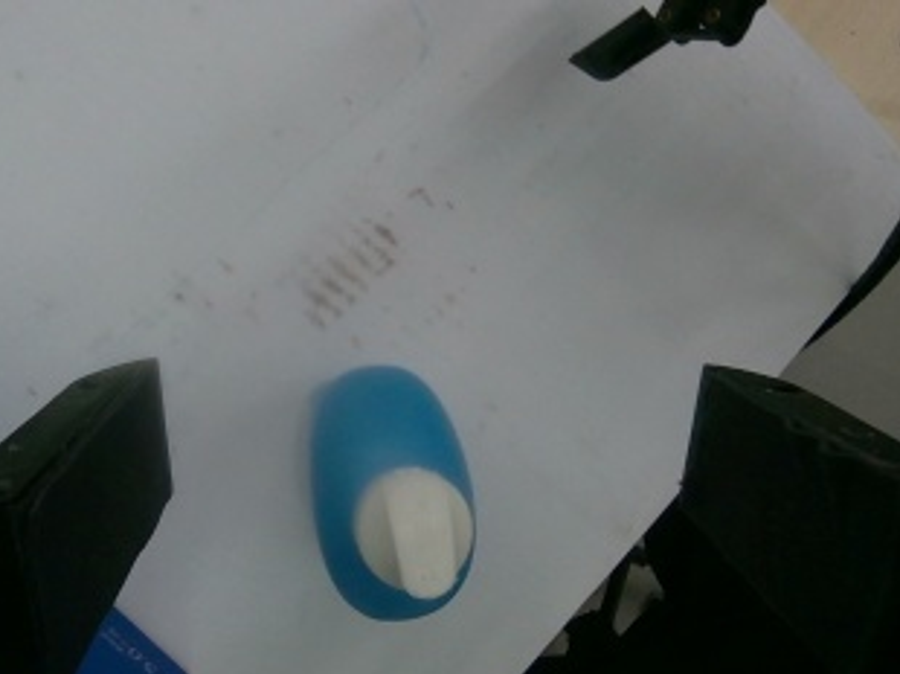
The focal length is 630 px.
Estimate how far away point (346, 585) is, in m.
0.193
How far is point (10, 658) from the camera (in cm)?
6.5
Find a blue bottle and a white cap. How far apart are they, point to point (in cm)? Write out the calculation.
Blue bottle: at (393, 483), depth ≈ 17.8 cm
White cap: at (413, 515), depth ≈ 16.9 cm
Offset across the image ≈ 0.8 cm
Depth offset = 17.8 - 16.9 = 0.9 cm
Straight-line distance = sqrt(offset across the image^2 + depth offset^2) = sqrt(0.8^2 + 0.9^2) = 1.2 cm
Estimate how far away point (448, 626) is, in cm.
36.3
